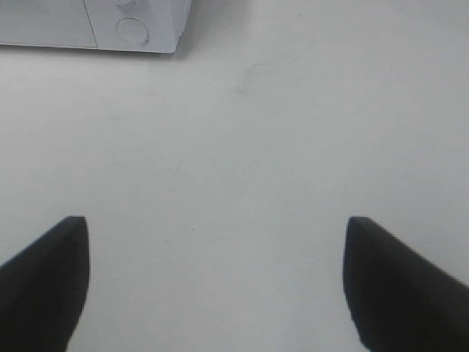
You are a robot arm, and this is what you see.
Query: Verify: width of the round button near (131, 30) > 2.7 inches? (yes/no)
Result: no
